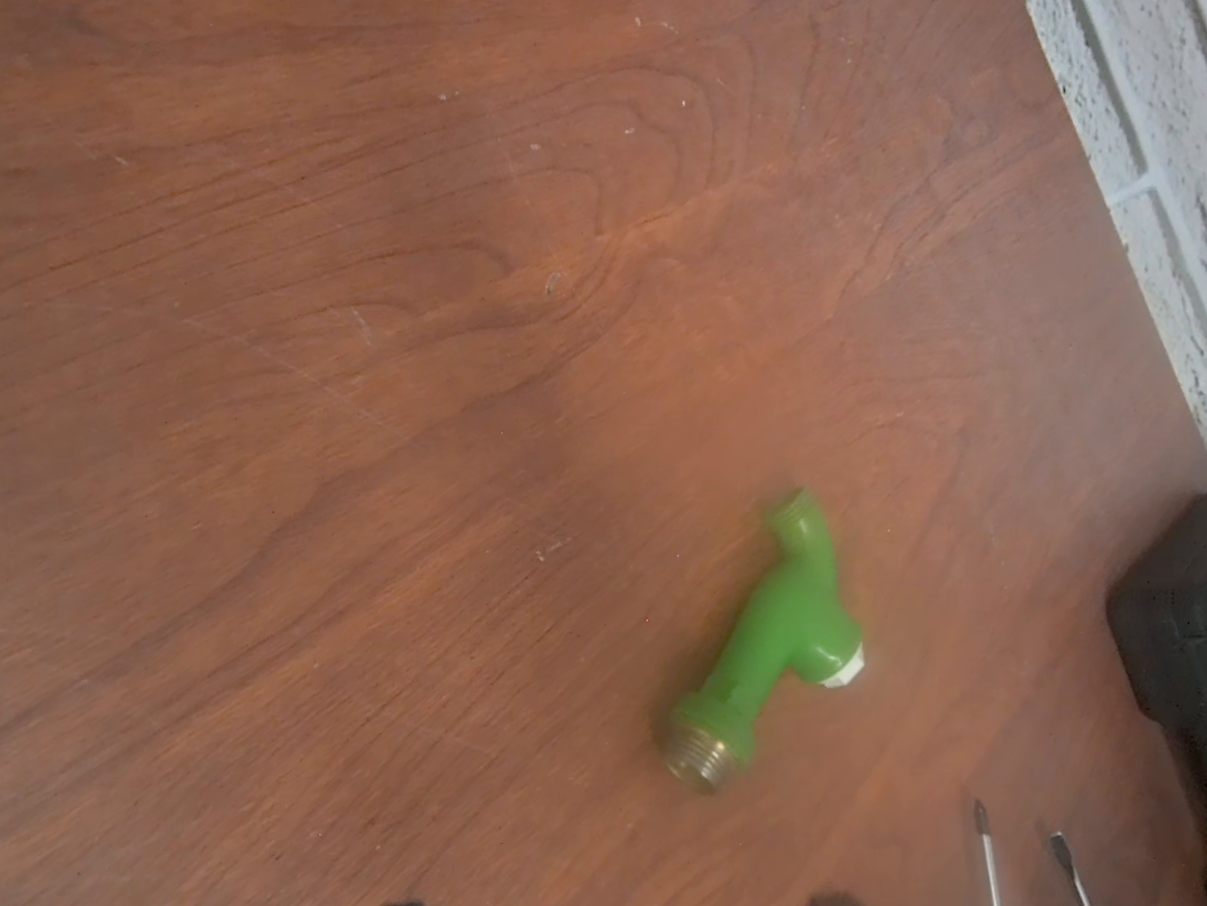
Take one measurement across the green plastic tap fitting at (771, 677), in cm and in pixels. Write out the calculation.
True size ≈ 9.0 cm
Endpoints: (715, 791), (834, 552)
Size in the image = √((834 - 715)² + (791 - 552)²) = 267 px
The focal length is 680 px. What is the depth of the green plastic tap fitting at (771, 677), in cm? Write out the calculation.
Distance from the camera = focal length · true size / size in the image = 680 · 9.0 / 267 = 22.9 cm
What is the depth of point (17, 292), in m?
0.153
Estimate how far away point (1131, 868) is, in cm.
35.0
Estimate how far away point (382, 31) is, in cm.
20.8
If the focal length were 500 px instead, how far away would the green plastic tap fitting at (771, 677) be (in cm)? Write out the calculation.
Distance from the camera = focal length · true size / size in the image = 500 · 9.0 / 267 = 16.9 cm
